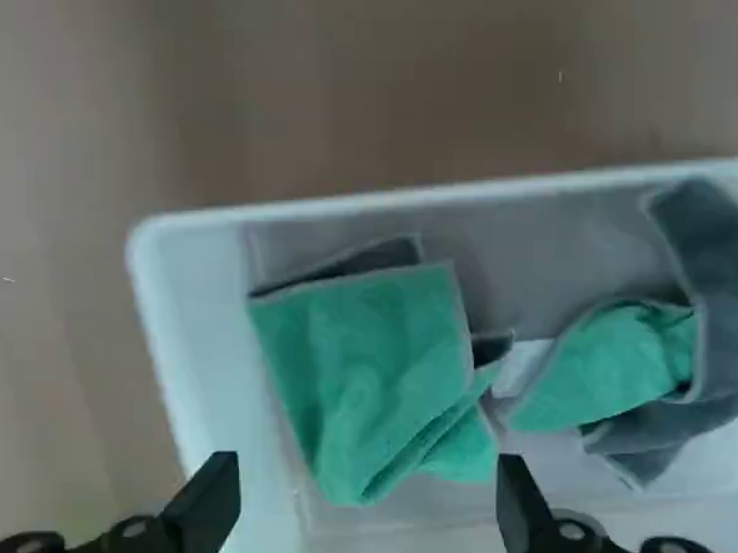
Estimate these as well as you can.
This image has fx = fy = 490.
- wrist cam up-down from the tool axis to the cloth at (370, 357): Up by 13 mm
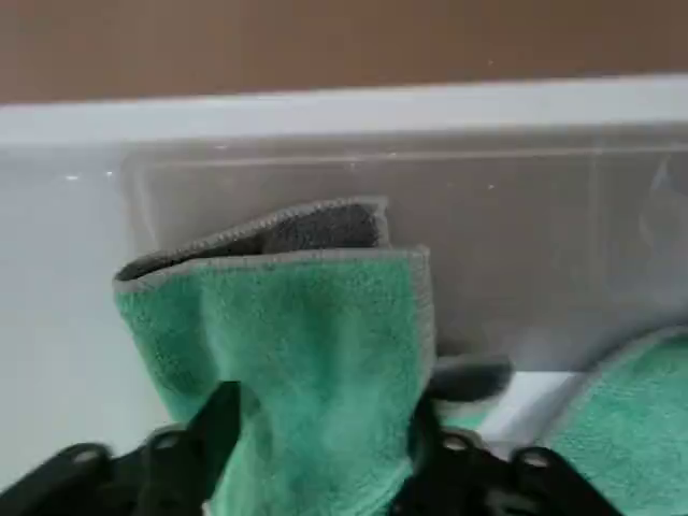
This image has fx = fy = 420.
- wrist cam up-down from the tool axis to the teal-green microfibre cloth at (621, 429): Down by 8 mm
